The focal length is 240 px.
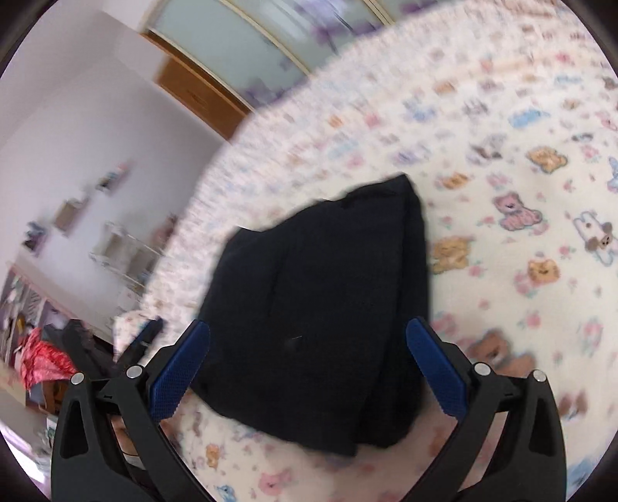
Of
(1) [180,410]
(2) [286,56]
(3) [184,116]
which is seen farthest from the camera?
(3) [184,116]

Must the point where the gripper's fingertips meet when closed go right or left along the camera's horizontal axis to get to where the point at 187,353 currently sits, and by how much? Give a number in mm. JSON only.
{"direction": "left", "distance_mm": 51}

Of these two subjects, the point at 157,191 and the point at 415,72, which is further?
the point at 157,191

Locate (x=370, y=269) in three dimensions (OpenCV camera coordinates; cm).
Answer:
(4.1, 1.2, 15.6)

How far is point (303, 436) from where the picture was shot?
0.123 m

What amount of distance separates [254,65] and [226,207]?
6.364 feet

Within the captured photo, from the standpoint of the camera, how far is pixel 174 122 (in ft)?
8.326

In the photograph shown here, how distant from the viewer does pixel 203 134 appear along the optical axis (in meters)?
2.913

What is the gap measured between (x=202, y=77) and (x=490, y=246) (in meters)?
2.653

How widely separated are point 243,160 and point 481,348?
0.835 m

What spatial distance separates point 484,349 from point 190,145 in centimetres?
345.4

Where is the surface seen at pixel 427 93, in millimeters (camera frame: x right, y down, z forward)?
(166, -221, 247)

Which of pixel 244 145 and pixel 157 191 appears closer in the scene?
pixel 244 145

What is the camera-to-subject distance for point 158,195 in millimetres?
2277

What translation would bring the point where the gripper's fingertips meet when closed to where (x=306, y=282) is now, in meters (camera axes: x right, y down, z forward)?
(-0.003, -0.012, 0.059)

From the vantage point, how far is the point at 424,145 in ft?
0.685

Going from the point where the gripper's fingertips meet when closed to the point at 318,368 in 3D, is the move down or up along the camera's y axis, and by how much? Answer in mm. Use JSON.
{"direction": "down", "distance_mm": 39}

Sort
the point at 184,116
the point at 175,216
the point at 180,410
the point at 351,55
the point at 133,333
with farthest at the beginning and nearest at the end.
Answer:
the point at 184,116
the point at 175,216
the point at 351,55
the point at 133,333
the point at 180,410

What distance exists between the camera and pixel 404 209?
0.532 ft

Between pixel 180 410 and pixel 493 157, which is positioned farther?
pixel 180 410

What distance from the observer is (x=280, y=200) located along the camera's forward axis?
378mm

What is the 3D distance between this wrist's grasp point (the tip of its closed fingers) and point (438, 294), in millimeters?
82

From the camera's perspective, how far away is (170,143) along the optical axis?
2463 mm

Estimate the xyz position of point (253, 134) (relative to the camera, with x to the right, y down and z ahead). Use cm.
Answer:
(-22.8, -48.5, 88.8)

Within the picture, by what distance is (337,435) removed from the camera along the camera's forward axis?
10.9 cm

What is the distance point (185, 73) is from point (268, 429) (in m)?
3.488

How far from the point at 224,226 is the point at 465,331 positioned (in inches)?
19.97
